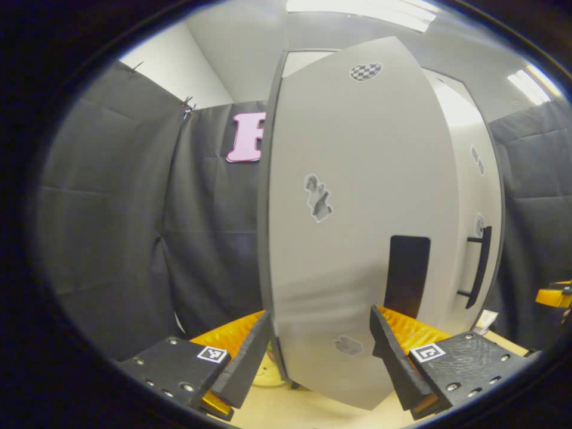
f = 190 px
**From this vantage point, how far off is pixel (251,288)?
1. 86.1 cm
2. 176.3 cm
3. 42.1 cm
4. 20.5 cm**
1

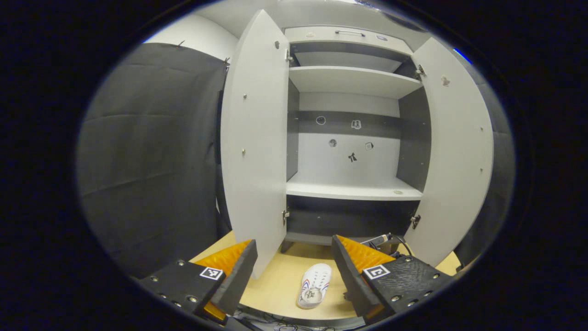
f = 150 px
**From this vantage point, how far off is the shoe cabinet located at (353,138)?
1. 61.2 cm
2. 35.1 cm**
1

